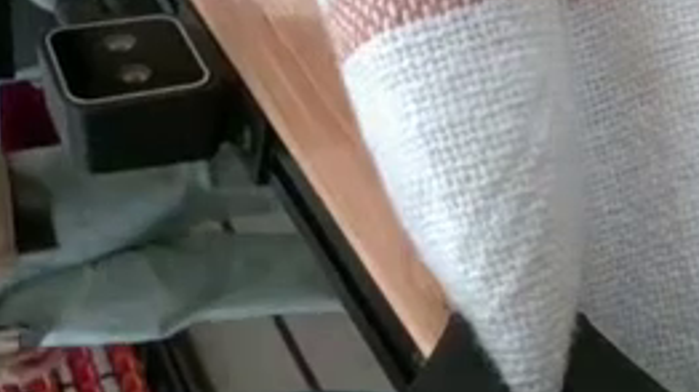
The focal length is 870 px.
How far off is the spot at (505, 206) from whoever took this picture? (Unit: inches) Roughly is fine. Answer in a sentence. The spot at (505, 206) sits 3in from the camera.
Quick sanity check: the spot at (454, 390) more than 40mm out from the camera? yes
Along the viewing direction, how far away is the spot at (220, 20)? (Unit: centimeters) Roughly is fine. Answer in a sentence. Measured from the camera, the spot at (220, 20) is 30cm away.
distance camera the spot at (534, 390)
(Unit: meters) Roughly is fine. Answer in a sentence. The depth of the spot at (534, 390) is 0.08m.
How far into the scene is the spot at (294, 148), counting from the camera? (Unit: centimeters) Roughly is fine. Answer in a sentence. From the lens, the spot at (294, 148) is about 26cm away.
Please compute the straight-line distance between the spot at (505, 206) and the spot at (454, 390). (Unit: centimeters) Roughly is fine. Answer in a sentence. The estimated distance from the spot at (454, 390) to the spot at (505, 206) is 2cm.
